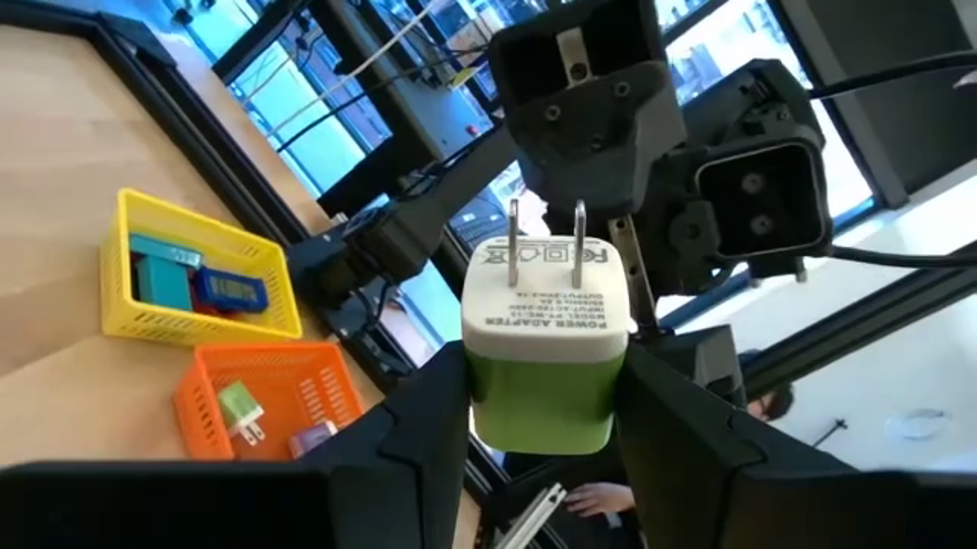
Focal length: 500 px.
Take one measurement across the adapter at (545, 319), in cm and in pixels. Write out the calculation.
True size ≈ 4.7 cm
Opposite edges: (545, 237), (545, 453)
Size in the image = 453 − 237 = 216 px
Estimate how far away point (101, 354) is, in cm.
35.7
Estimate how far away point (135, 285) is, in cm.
38.8
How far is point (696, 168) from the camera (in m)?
0.205
